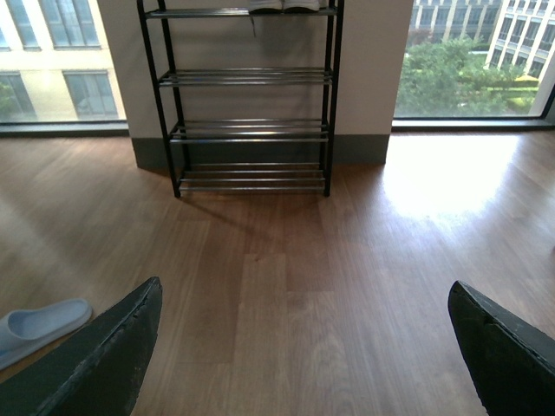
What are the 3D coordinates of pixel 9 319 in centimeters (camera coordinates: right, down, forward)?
(-52.3, 21.0, 66.8)

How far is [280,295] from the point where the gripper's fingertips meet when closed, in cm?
68.0

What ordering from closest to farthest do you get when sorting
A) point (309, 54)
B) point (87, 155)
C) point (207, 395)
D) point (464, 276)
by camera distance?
1. point (207, 395)
2. point (464, 276)
3. point (309, 54)
4. point (87, 155)

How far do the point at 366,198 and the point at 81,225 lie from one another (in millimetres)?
870

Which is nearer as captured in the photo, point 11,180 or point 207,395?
point 207,395

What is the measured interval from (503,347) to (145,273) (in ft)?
2.753

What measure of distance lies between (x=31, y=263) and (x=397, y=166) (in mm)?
1208

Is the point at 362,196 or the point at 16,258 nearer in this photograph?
the point at 16,258

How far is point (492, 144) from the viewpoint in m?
1.505

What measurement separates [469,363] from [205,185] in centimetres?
116.4

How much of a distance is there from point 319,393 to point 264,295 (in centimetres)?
24.5

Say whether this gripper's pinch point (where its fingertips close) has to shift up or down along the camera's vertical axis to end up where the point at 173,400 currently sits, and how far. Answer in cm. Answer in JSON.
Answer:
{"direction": "down", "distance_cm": 29.0}

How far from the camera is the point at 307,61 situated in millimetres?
1126

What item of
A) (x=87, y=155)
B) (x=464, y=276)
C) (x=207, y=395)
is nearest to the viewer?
(x=207, y=395)

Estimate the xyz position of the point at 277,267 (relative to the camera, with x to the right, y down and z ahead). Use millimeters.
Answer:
(-2, 134, 837)

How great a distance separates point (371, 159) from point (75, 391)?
1365 mm

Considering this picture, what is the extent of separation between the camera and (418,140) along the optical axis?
5.073ft

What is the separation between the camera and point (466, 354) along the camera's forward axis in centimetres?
9.2

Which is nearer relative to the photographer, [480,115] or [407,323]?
[407,323]

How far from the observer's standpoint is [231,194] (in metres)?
1.151

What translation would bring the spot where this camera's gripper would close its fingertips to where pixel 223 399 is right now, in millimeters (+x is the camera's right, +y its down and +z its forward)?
(-99, 289, 470)

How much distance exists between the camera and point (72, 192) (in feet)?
3.843

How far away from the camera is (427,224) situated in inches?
38.73

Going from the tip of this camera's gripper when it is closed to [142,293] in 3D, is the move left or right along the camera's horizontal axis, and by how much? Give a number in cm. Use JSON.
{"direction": "left", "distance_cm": 4.2}

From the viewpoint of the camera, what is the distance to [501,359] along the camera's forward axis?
0.257ft

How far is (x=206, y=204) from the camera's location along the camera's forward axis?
1.102 meters

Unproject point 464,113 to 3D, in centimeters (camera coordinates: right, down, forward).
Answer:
(89.5, -47.6, 164.4)
